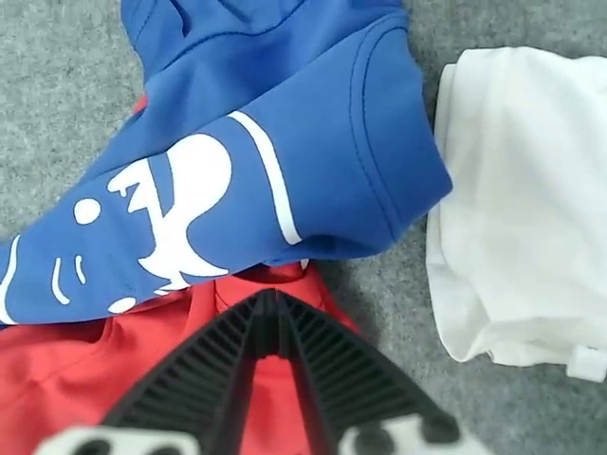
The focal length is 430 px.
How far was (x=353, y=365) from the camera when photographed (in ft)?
0.31

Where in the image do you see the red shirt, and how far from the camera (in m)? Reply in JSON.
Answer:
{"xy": [66, 380], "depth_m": 0.168}

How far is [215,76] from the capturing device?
173 millimetres

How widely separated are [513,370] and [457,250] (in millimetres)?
65

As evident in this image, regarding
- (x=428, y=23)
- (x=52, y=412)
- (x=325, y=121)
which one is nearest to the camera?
(x=325, y=121)

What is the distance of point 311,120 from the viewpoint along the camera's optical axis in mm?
144

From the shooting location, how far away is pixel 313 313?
117 mm

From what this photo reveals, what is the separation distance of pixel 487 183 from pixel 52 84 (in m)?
0.21

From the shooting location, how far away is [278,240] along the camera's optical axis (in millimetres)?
142

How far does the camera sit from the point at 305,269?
0.17 metres

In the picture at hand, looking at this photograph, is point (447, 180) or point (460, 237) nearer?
point (447, 180)

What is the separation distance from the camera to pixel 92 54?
214 mm

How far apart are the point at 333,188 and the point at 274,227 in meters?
0.02

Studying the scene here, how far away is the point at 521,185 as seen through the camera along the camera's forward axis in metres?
0.17

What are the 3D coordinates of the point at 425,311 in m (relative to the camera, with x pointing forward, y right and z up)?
(0.199, 0.057, -0.039)

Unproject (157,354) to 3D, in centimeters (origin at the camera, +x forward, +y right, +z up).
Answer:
(17.8, -6.0, -5.3)

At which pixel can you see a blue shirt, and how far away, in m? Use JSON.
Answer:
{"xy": [313, 124], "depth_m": 0.143}

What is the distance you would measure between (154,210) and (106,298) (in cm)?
4.1

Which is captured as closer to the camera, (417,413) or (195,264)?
(417,413)
